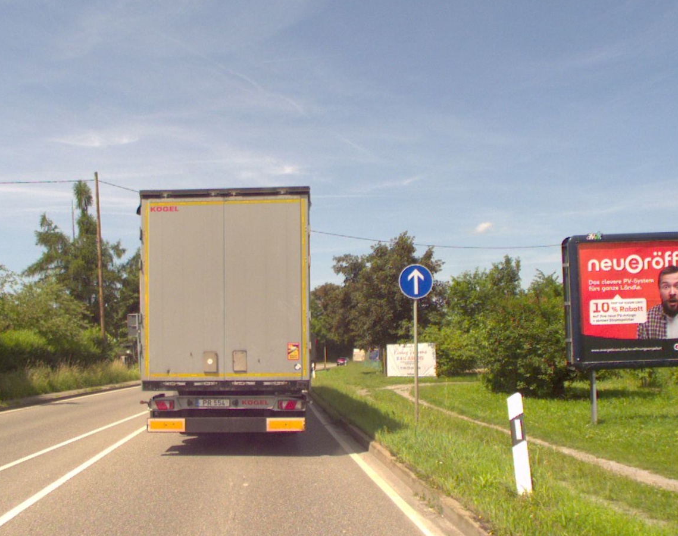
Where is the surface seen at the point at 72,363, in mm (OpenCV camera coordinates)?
(-13222, 4520, 26255)

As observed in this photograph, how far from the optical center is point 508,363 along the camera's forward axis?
19951 millimetres

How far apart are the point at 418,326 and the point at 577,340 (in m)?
22.6

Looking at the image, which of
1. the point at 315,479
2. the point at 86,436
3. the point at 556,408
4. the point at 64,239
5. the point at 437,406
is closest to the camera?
the point at 315,479

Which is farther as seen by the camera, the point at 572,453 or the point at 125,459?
the point at 572,453

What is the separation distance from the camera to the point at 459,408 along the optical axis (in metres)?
17.4

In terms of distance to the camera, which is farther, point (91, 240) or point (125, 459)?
point (91, 240)

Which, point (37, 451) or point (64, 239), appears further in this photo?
point (64, 239)

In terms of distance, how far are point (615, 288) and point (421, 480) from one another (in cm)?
893

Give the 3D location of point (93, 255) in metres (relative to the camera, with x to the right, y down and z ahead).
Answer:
(-17.45, -0.94, 38.79)

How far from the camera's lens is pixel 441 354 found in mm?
31035

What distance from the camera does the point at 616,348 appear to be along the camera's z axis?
1349 centimetres

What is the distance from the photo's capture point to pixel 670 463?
30.9 feet

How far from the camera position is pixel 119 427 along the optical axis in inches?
445

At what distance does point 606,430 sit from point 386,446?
6.42 metres

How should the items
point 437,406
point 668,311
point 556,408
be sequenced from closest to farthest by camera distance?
point 668,311, point 556,408, point 437,406

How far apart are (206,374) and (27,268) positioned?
35.4m

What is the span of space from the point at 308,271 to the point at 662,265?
8.87m

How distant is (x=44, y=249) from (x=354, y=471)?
36909mm

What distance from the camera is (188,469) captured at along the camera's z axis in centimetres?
722

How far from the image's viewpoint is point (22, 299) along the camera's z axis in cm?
2499

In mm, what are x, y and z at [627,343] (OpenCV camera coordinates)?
(5933, 1698, 13503)

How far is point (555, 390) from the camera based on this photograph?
789 inches
